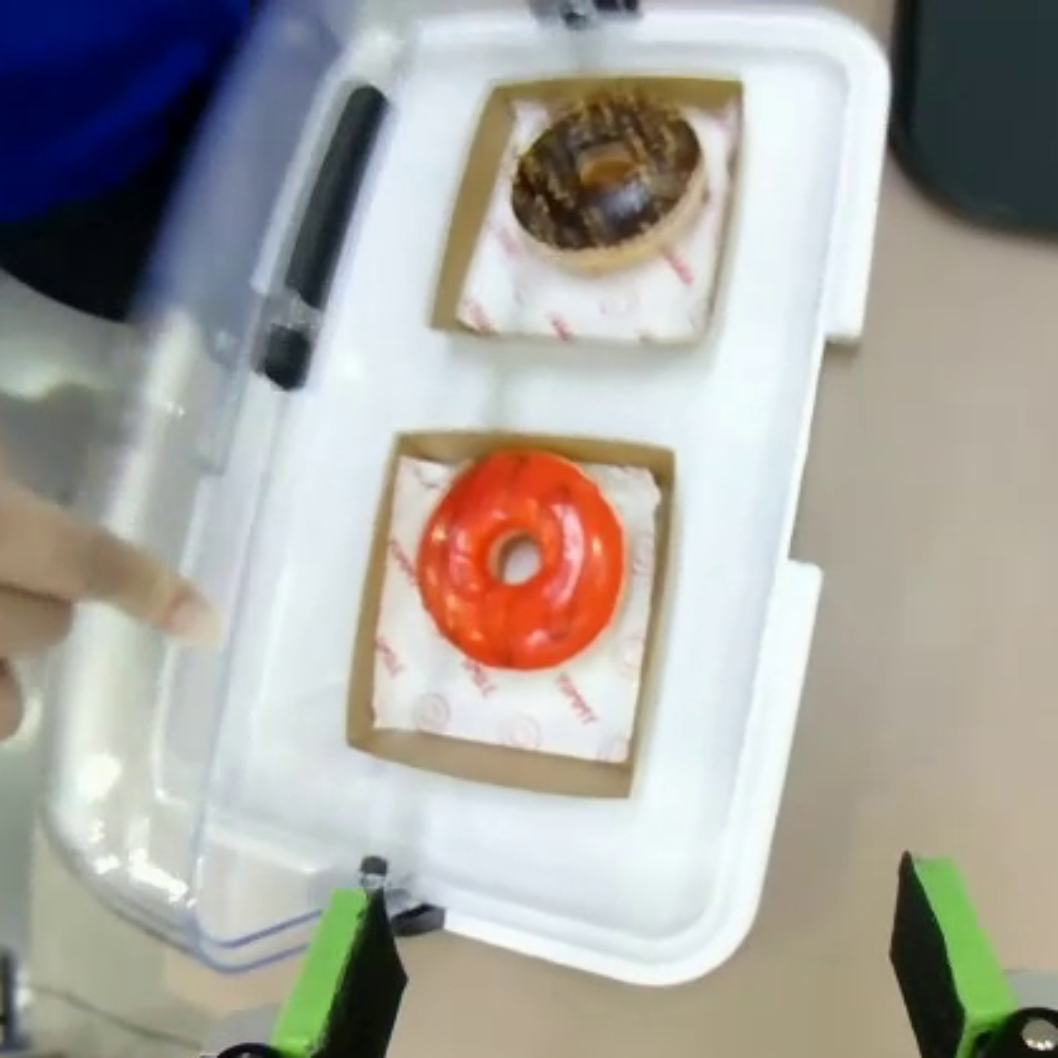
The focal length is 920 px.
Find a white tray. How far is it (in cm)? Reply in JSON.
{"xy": [256, 814], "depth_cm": 43.2}
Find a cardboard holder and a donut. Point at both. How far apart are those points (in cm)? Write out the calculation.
Cardboard holder: at (463, 758), depth ~ 38.7 cm
Donut: at (513, 498), depth ~ 37.2 cm
Offset across the image ~ 11.1 cm
Depth offset = 38.7 - 37.2 = 1.5 cm
Straight-line distance = sqrt(offset across the image**2 + depth offset**2) = sqrt(11.1**2 + 1.5**2) = 11.2 cm
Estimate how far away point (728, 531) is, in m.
0.381
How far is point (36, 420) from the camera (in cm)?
179.2
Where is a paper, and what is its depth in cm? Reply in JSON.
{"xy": [576, 708], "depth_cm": 39.6}
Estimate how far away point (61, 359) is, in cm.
173.6
